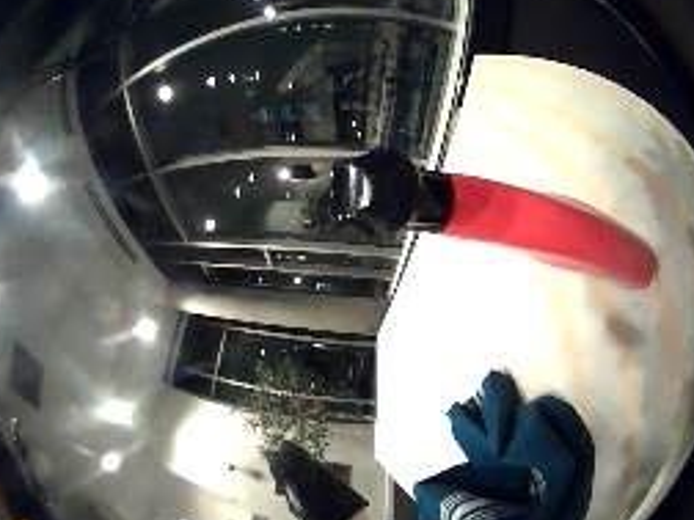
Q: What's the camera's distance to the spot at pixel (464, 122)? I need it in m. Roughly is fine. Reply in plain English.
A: The camera depth at the spot at pixel (464, 122) is 0.5 meters.
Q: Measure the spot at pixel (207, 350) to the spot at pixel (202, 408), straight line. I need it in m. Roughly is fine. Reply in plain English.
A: As the crow flies, the spot at pixel (207, 350) to the spot at pixel (202, 408) is 1.3 meters.
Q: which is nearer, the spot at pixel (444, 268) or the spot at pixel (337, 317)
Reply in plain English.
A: Between the spot at pixel (444, 268) and the spot at pixel (337, 317), the one more in the foreground is the spot at pixel (444, 268).
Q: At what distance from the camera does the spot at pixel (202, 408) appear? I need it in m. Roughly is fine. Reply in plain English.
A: The image puts the spot at pixel (202, 408) at a depth of 2.7 meters.
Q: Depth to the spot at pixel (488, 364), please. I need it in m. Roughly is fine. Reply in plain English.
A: Looking through the camera, the spot at pixel (488, 364) is about 0.3 meters away.
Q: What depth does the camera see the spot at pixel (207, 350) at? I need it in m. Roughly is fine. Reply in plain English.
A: From where the picture was taken, the spot at pixel (207, 350) is about 3.6 meters away.
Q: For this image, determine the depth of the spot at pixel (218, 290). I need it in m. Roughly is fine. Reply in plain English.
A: The spot at pixel (218, 290) appears at a camera distance of 3.2 meters.
